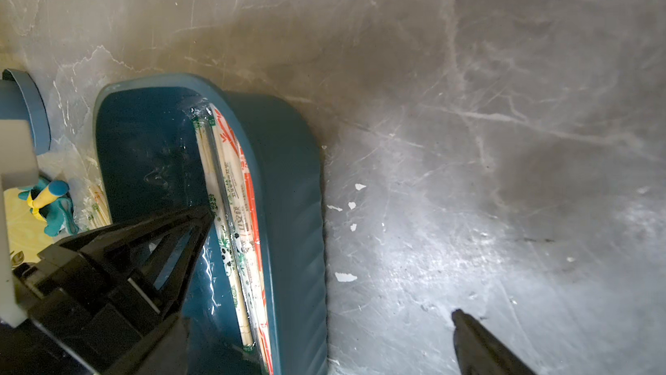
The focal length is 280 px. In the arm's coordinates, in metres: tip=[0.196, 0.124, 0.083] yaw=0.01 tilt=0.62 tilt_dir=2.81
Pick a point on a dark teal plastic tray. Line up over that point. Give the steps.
Dark teal plastic tray: at (146, 143)
Where the gripper would land: (389, 232)
Error right in the image ≈ -0.183 m
Error up in the image ≈ 0.035 m
Image right, in the arm's axes = (cos(yaw), sin(yaw)) = (cos(0.01), sin(0.01)) = (1.000, 0.010)
Image up, in the arm's axes = (-sin(yaw), cos(yaw)) = (-0.010, 1.000)
Move = error right × image right + error up × image up = -0.183 × (1.000, 0.010) + 0.035 × (-0.010, 1.000) = (-0.183, 0.033) m
New position = tip + move = (0.196, 0.124) + (-0.183, 0.033) = (0.013, 0.157) m
Distance to move = √((-0.183)² + 0.033²) = 0.186 m
Lined up already (within 0.02 m)? 0.186 ≥ 0.02, so no
